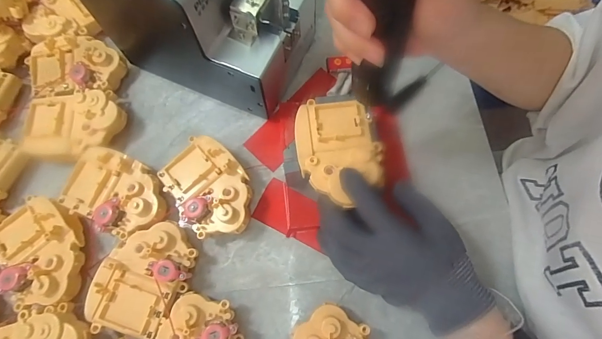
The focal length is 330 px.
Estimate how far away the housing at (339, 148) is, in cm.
29.9
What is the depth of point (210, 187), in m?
0.31
